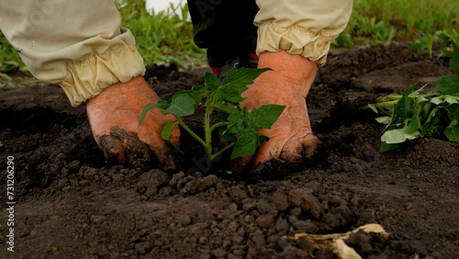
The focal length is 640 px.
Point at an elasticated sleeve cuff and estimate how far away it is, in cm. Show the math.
Pixel: (101, 73)
Opposite edges: (63, 89), (139, 55)
Span in the image = √((139 − 63)² + (89 − 55)²) = 83 px
Physical span ≈ 10.6 cm
Distance from the camera = focal length × physical span ÷ span in the image = 640 × 10.6 ÷ 83 = 81.7 cm
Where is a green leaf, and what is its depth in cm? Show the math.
Pixel: (241, 78)
Opposite edges: (222, 85), (269, 68)
Span in the image = √((269 − 222)² + (85 − 68)²) = 50 px
Physical span ≈ 5.6 cm
Distance from the camera = focal length × physical span ÷ span in the image = 640 × 5.6 ÷ 50 = 71.7 cm
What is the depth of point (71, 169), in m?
0.770
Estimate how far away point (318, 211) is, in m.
0.653
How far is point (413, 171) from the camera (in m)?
0.748
